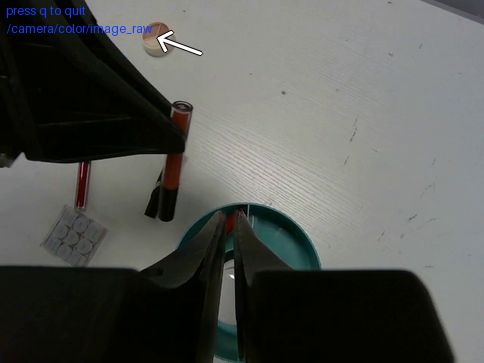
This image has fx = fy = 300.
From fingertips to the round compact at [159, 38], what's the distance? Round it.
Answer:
Roughly 39 centimeters
